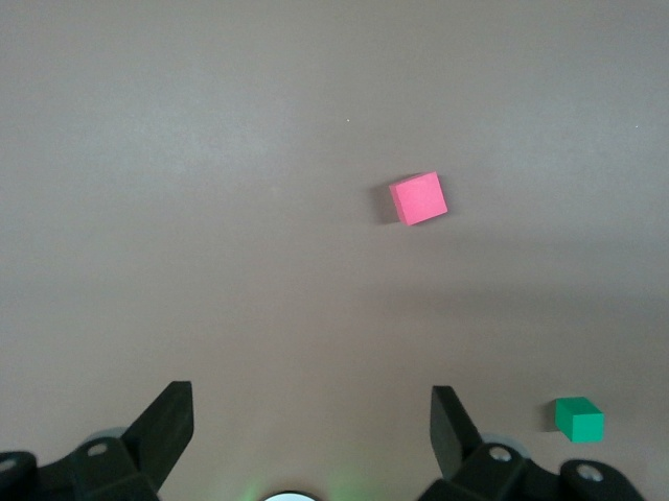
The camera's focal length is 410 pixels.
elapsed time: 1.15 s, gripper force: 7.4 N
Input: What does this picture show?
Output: A pink block and a green block rest on a plain greyish surface, with black gripper fingers at the bottom edge.
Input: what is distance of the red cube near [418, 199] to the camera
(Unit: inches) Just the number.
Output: 22.1
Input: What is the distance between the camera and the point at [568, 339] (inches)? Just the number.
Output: 26.1
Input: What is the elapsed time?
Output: 1.15 s
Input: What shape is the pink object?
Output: It is shaped like a cube.
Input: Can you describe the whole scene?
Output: The camera looks onto a mostly bare, greyish surface with a pink block above and to the left of a green block. Two black gripper fingers reach in from the bottom, and part of a pale rounded object shows between them at the edge.
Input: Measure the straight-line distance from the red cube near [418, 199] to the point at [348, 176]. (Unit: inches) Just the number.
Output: 4.6
